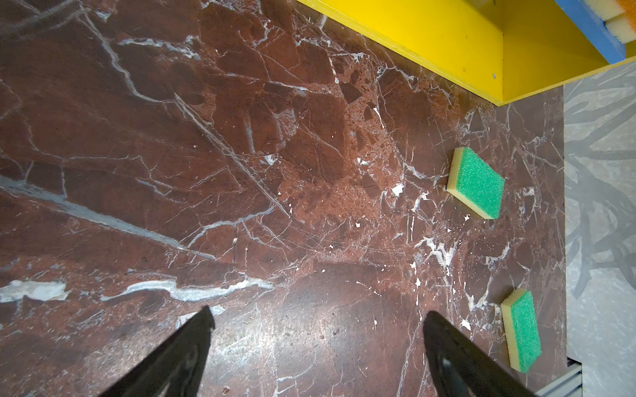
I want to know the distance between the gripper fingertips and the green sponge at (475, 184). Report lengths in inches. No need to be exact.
~14 inches
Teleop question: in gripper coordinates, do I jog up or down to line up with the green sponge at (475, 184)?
Down
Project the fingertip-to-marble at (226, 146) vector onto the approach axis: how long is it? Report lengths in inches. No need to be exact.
~5 inches
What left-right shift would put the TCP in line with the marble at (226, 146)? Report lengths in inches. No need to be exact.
Left: 3 inches
